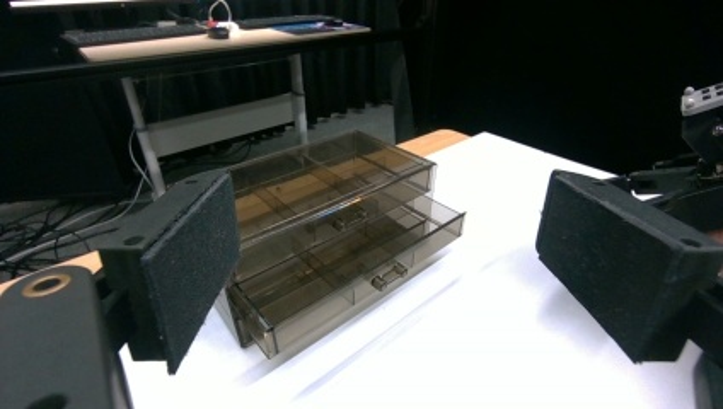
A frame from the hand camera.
<question>What's farther from the viewpoint: pixel (53, 196) or pixel (389, 311)?</question>
<answer>pixel (53, 196)</answer>
<question>Pixel (595, 297) or pixel (198, 28): which one is farther away from the camera?</question>
<answer>pixel (198, 28)</answer>
<question>What's the camera's distance to pixel (432, 358) in centimetres? Number only.</question>
<answer>30.5</answer>
<question>How far does pixel (672, 355) lie from the point of view of this shot in centimetres? Number only.</question>
<answer>7.3</answer>
<question>Estimate depth: pixel (689, 104). Answer in centimetres. Number only.</question>
<answer>24.8</answer>
